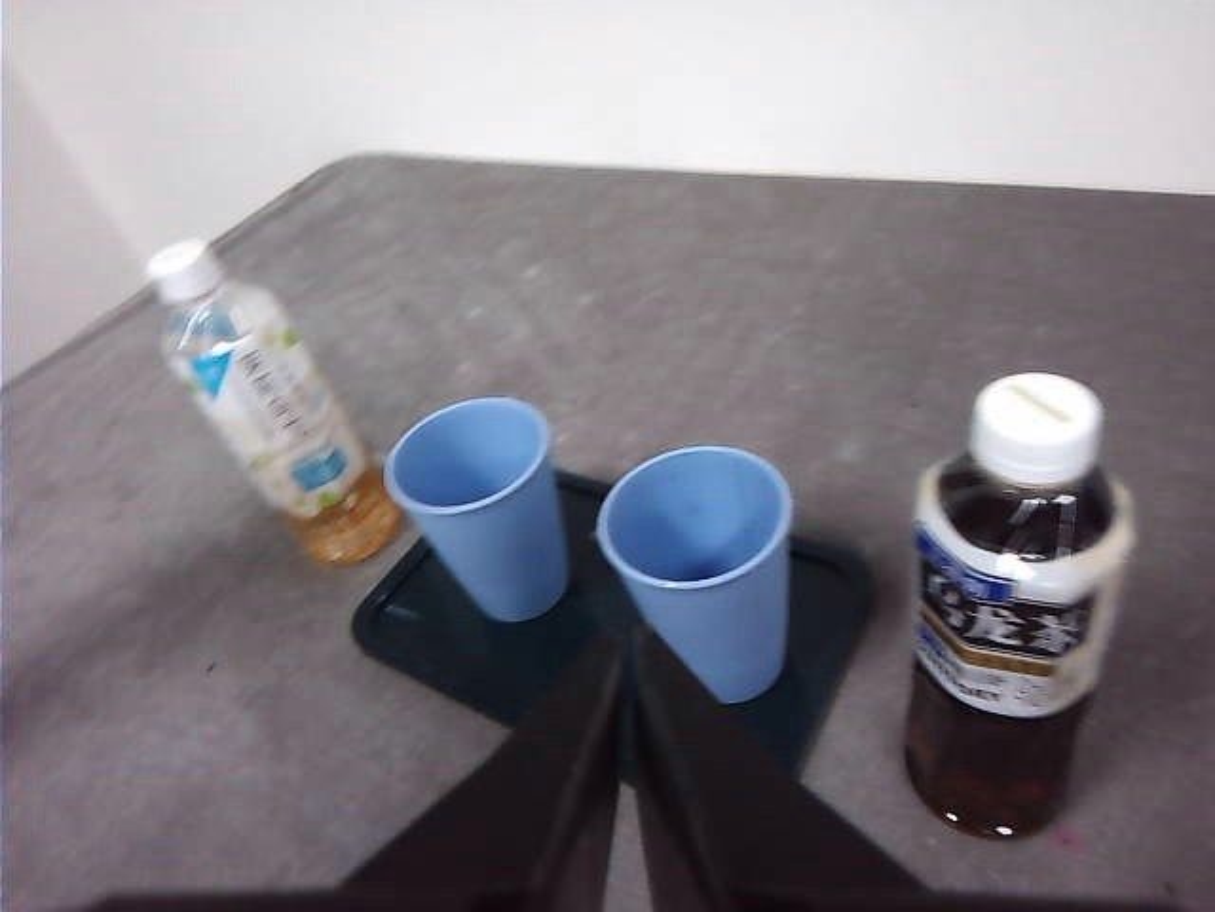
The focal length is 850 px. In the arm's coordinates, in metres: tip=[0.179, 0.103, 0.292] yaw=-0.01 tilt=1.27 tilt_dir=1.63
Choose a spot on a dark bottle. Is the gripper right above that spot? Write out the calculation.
Dark bottle: at (1009, 607)
Going straight down, the gripper lands: below the picture
Error right in the picture ≈ 0.090 m
Error up in the picture ≈ 0.095 m
Picture right, in the arm's axes = (cos(yaw), sin(yaw)) = (cos(-0.01), sin(-0.01)) = (1.000, -0.010)
Picture up, in the arm's axes = (-sin(yaw), cos(yaw)) = (0.010, 1.000)
Move = error right × picture right + error up × picture up = 0.090 × (1.000, -0.010) + 0.095 × (0.010, 1.000) = (0.091, 0.094) m
Target = tip + move = (0.179, 0.103) + (0.091, 0.094) = (0.270, 0.197) m
Distance to move = √(0.091² + 0.094²) = 0.131 m
Lined up (within 0.02 m)? 0.131 ≥ 0.02, so no
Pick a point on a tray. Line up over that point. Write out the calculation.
Tray: at (458, 639)
Going straight down, the gripper lands: below the picture
Error right in the picture ≈ -0.151 m
Error up in the picture ≈ 0.226 m
Picture right, in the arm's axes = (cos(yaw), sin(yaw)) = (cos(-0.01), sin(-0.01)) = (1.000, -0.010)
Picture up, in the arm's axes = (-sin(yaw), cos(yaw)) = (0.010, 1.000)
Move = error right × picture right + error up × picture up = -0.151 × (1.000, -0.010) + 0.226 × (0.010, 1.000) = (-0.149, 0.228) m
Target = tip + move = (0.179, 0.103) + (-0.149, 0.228) = (0.030, 0.331) m
Distance to move = √((-0.149)² + 0.228²) = 0.272 m
Already lined up (within 0.02 m)? 0.272 ≥ 0.02, so no
